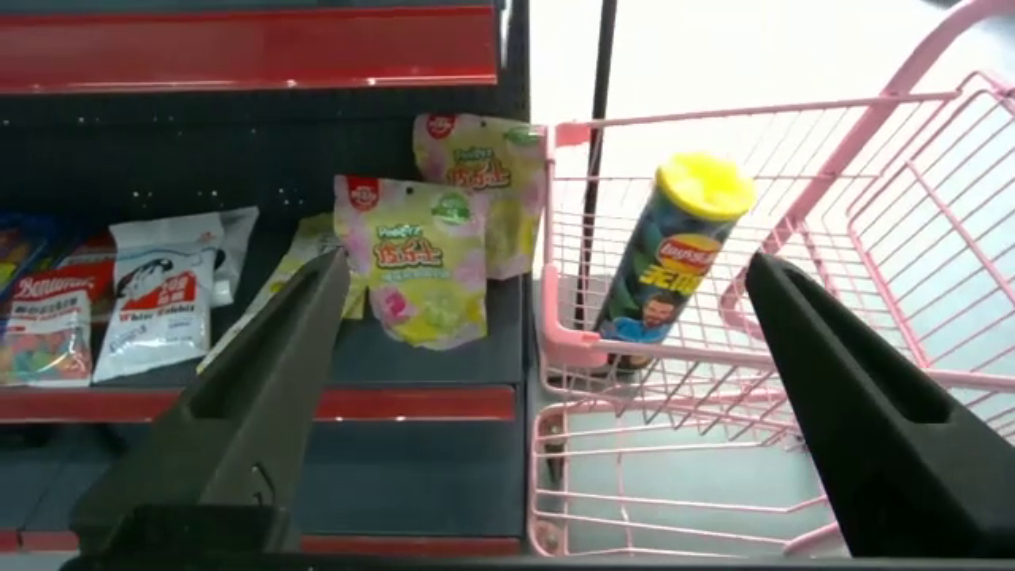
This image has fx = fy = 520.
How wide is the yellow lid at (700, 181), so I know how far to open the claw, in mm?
67 millimeters.
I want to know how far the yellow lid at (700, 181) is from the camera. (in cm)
35.0 centimeters.
